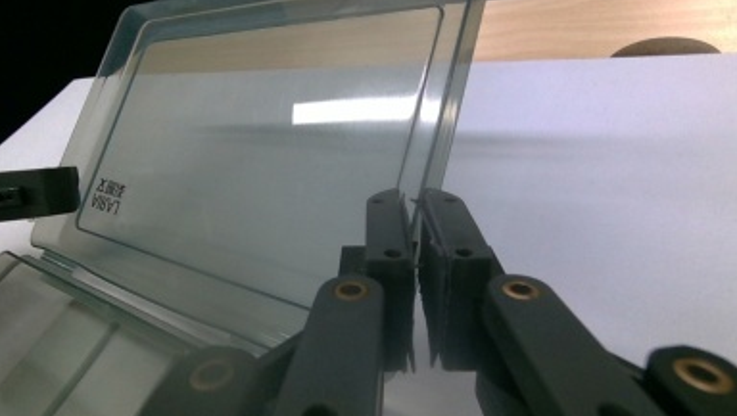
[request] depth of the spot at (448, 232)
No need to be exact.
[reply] 0.09 m
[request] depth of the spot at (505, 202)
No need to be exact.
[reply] 0.16 m
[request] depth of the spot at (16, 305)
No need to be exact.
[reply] 0.22 m
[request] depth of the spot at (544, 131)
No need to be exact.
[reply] 0.17 m
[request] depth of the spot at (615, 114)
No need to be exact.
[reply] 0.17 m
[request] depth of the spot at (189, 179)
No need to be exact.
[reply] 0.19 m
